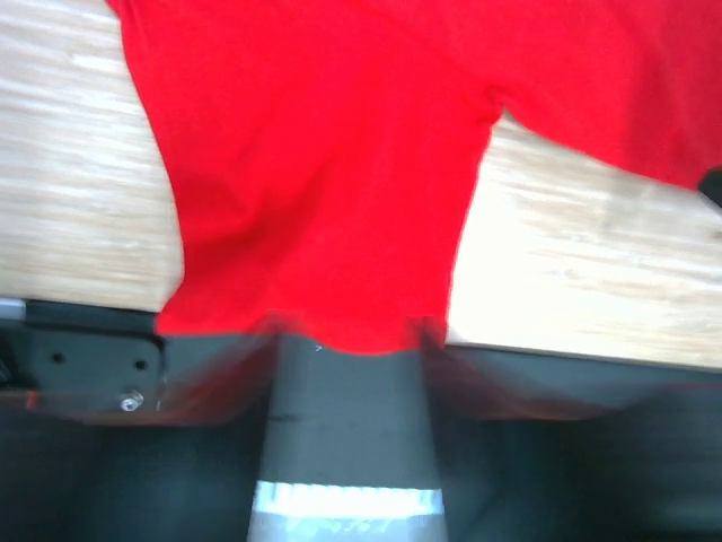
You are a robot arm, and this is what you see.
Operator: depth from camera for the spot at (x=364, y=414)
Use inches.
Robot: About 10.8 in
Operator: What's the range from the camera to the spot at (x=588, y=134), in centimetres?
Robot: About 25.0 cm
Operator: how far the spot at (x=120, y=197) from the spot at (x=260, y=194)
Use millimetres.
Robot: About 69 mm
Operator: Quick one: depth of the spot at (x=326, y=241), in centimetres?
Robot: About 22.8 cm
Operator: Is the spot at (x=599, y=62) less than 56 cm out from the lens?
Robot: Yes
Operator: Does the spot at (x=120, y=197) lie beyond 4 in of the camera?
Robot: Yes
